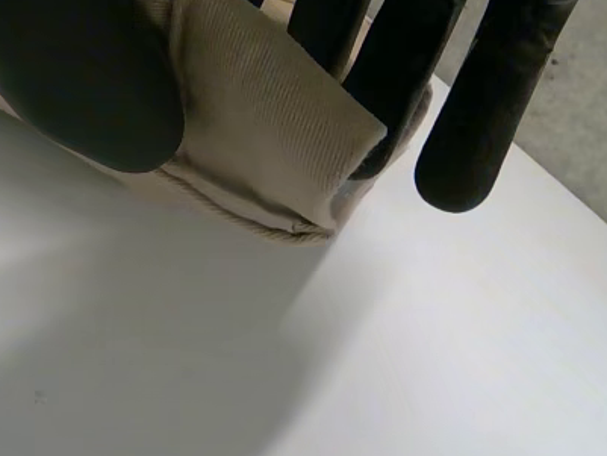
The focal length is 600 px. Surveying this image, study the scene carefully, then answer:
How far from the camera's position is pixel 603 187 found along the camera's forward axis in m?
0.561

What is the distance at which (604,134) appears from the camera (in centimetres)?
54.7

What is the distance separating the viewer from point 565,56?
0.543 meters

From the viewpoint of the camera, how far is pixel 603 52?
1.732 feet

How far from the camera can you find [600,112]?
54.3 centimetres
